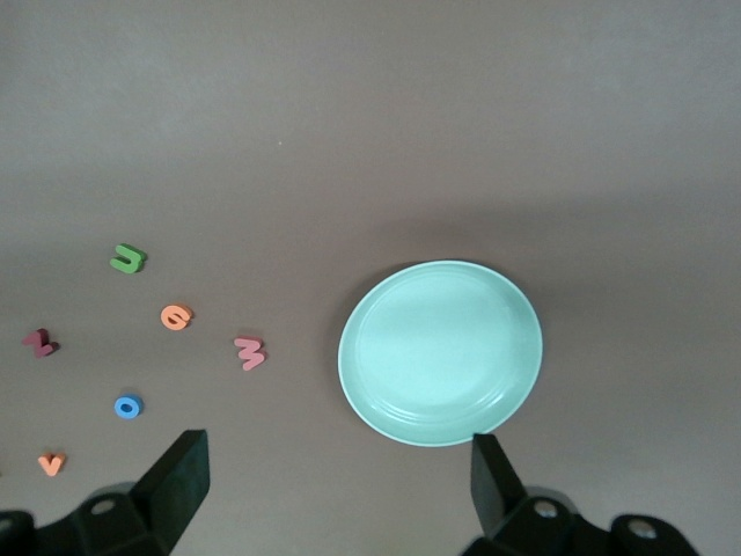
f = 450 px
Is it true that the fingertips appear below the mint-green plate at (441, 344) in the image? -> Yes
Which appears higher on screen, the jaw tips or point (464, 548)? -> The jaw tips
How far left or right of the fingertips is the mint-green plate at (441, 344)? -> Right 3.2 in
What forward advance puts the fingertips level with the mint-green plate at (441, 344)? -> 11.2 in
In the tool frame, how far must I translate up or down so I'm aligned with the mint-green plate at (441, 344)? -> Down 1.5 in
